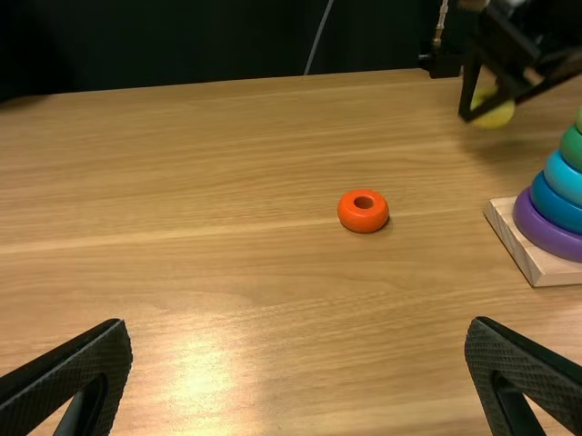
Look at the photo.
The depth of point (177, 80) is 58.8 cm.
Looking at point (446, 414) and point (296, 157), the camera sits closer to point (446, 414).
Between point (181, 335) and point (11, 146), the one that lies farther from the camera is point (11, 146).
